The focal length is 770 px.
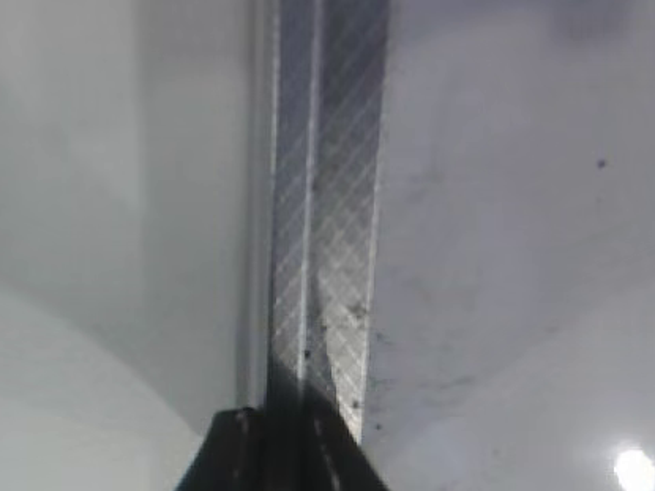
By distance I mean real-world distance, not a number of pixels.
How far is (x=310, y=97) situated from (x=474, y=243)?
0.036 metres

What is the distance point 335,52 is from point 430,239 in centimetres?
3.2

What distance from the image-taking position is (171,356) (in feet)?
0.415

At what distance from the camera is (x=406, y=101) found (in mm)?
115

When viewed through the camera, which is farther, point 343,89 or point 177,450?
point 177,450

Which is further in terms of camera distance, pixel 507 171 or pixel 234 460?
pixel 507 171

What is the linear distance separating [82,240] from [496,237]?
65 mm

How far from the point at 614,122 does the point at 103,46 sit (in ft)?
0.253

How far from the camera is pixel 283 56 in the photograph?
0.109 m

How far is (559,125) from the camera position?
0.121 meters

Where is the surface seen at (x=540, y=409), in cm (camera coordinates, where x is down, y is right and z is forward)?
(2.8, 3.7, 13.8)

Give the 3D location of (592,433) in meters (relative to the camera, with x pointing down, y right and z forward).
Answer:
(0.033, 0.047, 0.142)

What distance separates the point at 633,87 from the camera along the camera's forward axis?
0.402ft

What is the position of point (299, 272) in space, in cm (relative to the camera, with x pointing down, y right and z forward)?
(0.4, -0.4, 11.9)

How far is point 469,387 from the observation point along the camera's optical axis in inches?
5.23

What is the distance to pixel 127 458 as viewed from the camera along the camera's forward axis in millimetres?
131

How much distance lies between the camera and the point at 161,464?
133 millimetres

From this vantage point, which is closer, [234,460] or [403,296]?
[234,460]

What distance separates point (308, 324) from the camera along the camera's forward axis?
12.2 centimetres

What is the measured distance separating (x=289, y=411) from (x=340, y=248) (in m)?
0.028

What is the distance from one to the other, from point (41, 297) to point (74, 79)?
1.34 inches
